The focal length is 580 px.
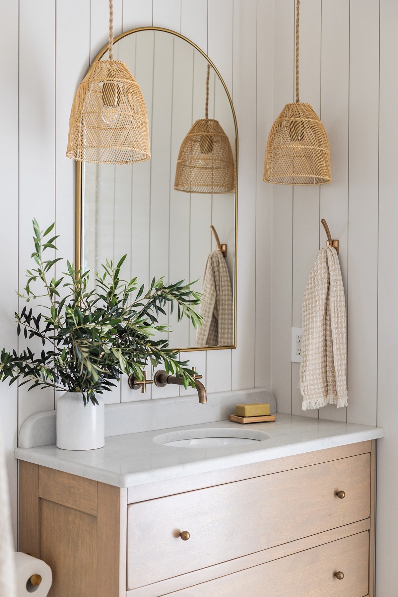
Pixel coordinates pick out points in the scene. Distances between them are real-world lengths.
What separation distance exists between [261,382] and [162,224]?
73 cm

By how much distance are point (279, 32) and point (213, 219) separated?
0.82 m

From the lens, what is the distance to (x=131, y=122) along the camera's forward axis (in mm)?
1509

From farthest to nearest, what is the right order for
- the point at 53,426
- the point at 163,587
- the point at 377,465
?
the point at 377,465, the point at 53,426, the point at 163,587

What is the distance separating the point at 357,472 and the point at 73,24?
1.58 meters

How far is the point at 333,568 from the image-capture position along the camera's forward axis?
173 centimetres

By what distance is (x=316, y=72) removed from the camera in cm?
209

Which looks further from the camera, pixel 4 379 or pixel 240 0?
pixel 240 0

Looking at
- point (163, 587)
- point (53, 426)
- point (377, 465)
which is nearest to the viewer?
point (163, 587)

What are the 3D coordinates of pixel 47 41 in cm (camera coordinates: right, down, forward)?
(-42, -72, 163)

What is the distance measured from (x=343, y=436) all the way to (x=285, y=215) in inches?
33.9

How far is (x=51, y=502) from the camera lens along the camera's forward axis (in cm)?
146

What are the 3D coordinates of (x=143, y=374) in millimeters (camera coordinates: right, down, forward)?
(-168, 227, 1748)

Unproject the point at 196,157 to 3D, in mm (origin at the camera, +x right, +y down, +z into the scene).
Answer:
(-8, -479, 1980)

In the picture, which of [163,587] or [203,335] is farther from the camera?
[203,335]

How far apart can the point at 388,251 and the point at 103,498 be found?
1.15 meters

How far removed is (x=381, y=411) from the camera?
187cm

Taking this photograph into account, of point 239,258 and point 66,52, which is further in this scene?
point 239,258

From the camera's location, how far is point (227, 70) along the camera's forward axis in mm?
2105

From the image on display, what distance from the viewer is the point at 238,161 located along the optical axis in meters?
2.14

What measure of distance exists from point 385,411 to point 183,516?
0.82 metres

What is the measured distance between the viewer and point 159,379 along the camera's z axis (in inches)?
72.4

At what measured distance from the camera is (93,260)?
1720mm
